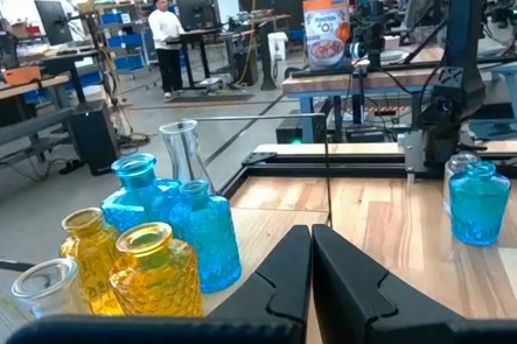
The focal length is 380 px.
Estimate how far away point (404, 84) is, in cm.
158.6
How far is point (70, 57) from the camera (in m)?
3.53
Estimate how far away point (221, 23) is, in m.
4.97
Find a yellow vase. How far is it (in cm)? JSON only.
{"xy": [155, 286], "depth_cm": 30.2}
